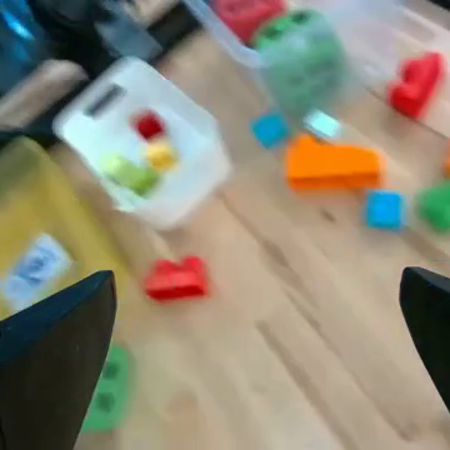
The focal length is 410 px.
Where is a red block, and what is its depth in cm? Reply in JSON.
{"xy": [411, 91], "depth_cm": 41.6}
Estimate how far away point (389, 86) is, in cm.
46.4
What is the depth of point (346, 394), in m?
0.35
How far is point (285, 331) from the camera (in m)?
0.39
